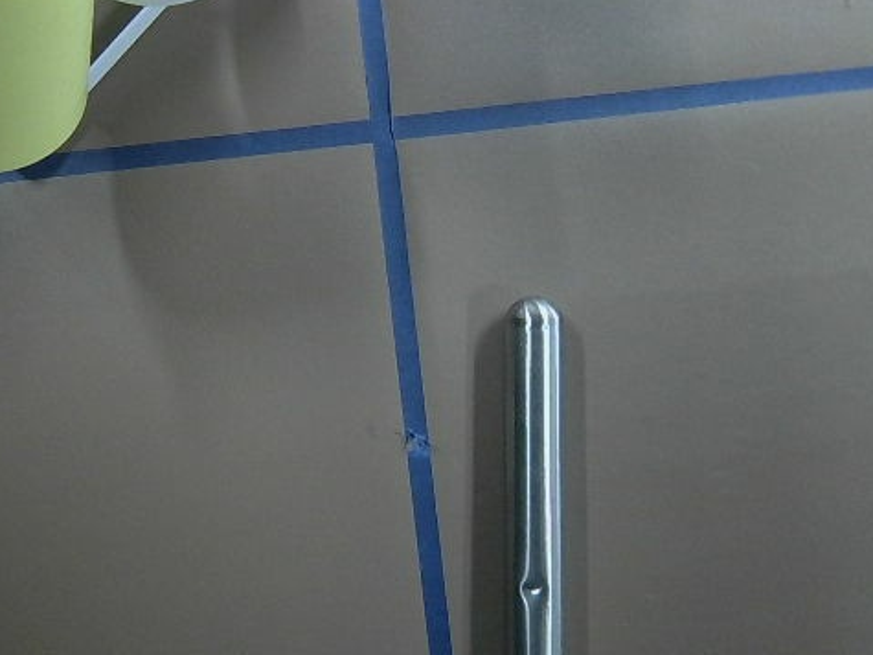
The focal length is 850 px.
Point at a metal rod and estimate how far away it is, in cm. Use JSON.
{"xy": [533, 602], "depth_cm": 34.9}
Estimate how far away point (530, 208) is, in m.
0.36
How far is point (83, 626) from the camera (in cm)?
36.4
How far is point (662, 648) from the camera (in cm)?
37.1
